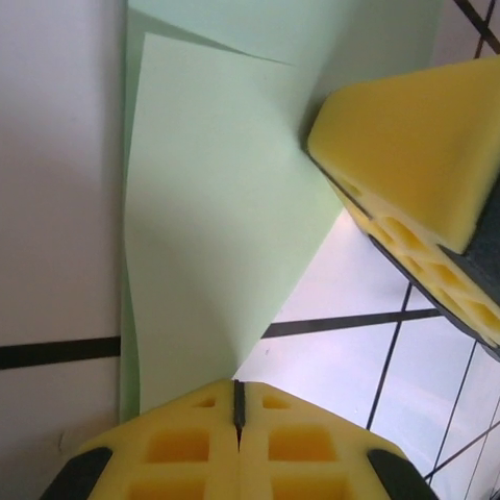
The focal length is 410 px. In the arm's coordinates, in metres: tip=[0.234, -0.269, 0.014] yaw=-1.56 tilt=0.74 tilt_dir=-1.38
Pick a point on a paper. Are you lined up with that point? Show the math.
Paper: at (229, 210)
Where the gripper would land if it went straight down: (223, 390)
Error right in the picture ≈ 0.001 m
Error up in the picture ≈ 0.044 m
Picture right, in the arm's axes = (cos(yaw), sin(yaw)) = (cos(-1.56), sin(-1.56)) = (0.011, -1.000)
Picture up, in the arm's axes = (-sin(yaw), cos(yaw)) = (1.000, 0.011)
Move = error right × picture right + error up × picture up = 0.001 × (0.011, -1.000) + 0.044 × (1.000, 0.011) = (0.044, -0.001) m
Target = tip + move = (0.234, -0.269) + (0.044, -0.001) = (0.278, -0.270) m
Length of the move = √(0.044² + (-0.001)²) = 0.044 m
Lined up (within 0.02 m)? 0.044 ≥ 0.02, so no
